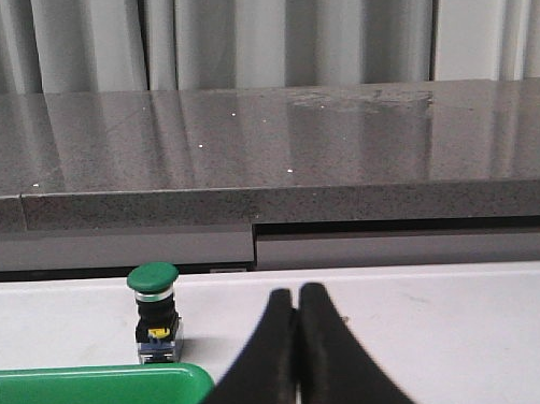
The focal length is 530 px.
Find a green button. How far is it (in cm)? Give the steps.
Location: (151, 278)
Edge pixels: (127, 278), (175, 278)
Size in pixels = 175 - 127 = 48 px
Real size ≈ 3.8 cm
Distance from the camera = focal length * real size / size in pixels = 530 * 3.8 / 48 = 42.0 cm
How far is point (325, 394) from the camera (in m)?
0.073
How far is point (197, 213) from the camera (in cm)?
53.6
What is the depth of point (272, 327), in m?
0.093
